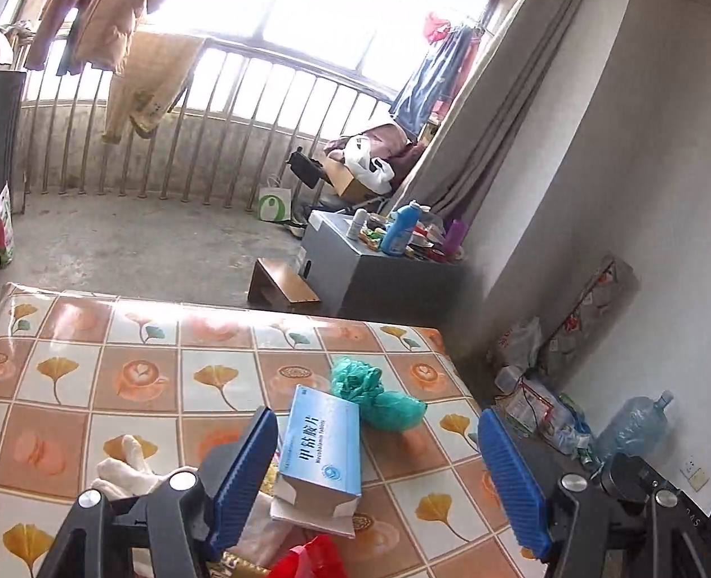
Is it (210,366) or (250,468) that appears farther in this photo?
(210,366)

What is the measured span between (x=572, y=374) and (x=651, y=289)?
2.053ft

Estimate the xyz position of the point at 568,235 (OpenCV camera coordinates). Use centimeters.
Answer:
(97.5, -27.3, 137.4)

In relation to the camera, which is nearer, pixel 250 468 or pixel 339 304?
pixel 250 468

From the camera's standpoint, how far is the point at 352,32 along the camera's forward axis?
194.9cm

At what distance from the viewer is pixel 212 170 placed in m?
2.00

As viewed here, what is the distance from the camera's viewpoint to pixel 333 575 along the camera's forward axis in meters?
0.20

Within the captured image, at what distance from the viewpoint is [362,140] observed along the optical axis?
156.5cm

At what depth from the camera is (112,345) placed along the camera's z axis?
33.1 cm

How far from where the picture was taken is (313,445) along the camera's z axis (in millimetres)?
274

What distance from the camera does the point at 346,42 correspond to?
1.98m

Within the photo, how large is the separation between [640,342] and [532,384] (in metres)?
0.60

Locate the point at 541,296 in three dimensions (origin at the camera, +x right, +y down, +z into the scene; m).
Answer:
(0.915, 0.021, 1.542)

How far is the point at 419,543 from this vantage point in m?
0.26

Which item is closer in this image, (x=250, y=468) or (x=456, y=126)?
(x=250, y=468)

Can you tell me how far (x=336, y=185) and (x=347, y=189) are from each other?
0.347 ft

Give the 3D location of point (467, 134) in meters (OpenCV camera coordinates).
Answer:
(0.463, -0.671, 1.324)

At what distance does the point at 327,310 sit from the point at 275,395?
0.82 m

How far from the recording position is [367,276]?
1123 mm

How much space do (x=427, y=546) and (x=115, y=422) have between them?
32.5 centimetres

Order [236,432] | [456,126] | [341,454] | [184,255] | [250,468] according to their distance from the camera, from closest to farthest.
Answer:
[250,468] < [341,454] < [236,432] < [456,126] < [184,255]

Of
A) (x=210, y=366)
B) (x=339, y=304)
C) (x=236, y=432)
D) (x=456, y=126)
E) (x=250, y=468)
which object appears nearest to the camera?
(x=250, y=468)

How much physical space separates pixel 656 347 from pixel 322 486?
66.26 inches
